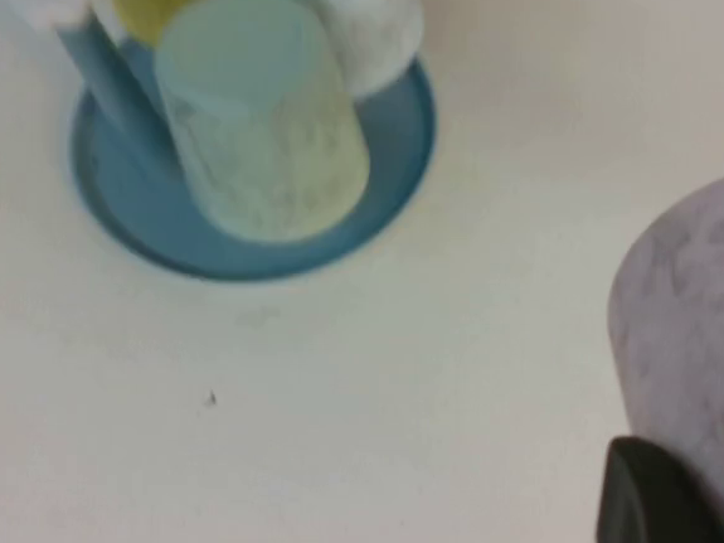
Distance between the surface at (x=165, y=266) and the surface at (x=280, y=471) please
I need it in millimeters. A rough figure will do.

118 mm

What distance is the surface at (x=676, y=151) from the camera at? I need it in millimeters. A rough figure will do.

393 mm

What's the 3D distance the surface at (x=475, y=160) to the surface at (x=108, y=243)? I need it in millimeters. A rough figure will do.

193 mm

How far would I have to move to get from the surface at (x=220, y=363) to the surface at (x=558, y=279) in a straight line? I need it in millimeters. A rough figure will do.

166 mm

